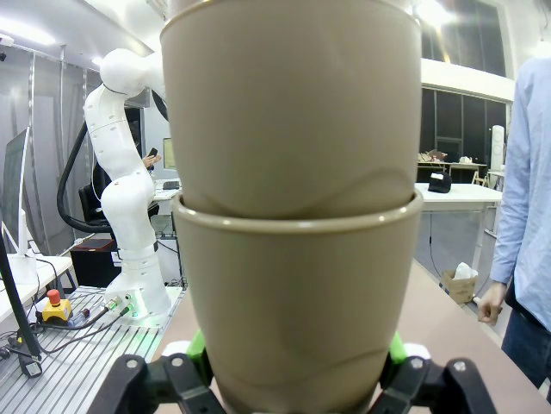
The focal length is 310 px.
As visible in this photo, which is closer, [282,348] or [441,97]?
[282,348]

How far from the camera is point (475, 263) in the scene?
6.929 ft

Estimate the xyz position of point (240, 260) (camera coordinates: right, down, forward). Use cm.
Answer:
(-0.8, 0.9, 7.1)

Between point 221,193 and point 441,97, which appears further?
point 441,97

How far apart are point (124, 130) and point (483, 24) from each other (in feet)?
23.382

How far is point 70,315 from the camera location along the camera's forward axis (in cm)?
75.1

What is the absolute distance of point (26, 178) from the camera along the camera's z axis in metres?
2.688

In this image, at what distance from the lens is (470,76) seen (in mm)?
4892

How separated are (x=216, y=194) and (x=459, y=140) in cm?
691.5

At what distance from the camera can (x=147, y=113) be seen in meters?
5.244

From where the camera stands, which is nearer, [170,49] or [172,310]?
[170,49]

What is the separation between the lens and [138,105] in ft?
17.089

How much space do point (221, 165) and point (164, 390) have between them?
0.078 metres

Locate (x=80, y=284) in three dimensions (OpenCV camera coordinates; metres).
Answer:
(-1.533, 0.509, 2.071)

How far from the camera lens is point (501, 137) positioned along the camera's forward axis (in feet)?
16.158

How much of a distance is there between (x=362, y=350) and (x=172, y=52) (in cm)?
9.5

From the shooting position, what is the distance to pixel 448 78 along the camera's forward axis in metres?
4.974

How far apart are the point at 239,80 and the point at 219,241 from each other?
36 millimetres

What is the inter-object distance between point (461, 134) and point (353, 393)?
692.8cm

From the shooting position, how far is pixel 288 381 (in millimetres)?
81

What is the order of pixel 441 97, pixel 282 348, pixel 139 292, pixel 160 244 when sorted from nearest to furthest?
pixel 282 348, pixel 139 292, pixel 160 244, pixel 441 97

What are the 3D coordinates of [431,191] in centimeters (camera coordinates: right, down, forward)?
(103.8, -18.3, 184.8)

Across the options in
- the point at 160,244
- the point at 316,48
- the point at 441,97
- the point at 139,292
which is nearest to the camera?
the point at 316,48
